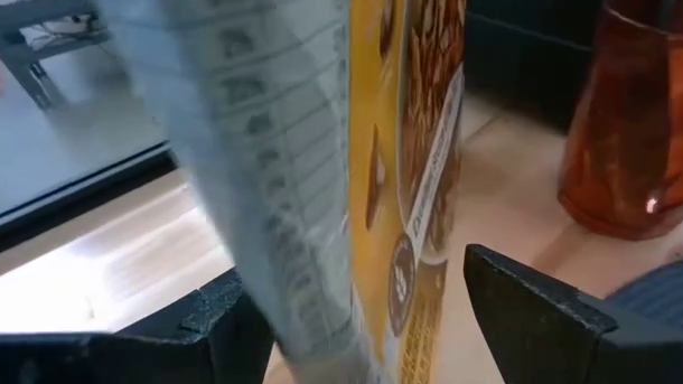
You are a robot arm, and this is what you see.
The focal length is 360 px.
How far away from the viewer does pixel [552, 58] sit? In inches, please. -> Its depth is about 9.8 in.
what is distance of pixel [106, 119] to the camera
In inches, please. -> Approximately 83.5 in.
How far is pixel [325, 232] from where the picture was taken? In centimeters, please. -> About 6.3 cm from the camera.
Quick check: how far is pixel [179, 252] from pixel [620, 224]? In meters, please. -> They're about 0.257 m apart.
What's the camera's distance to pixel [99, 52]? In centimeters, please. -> Maybe 290.3 cm.
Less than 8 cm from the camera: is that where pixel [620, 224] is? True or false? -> false
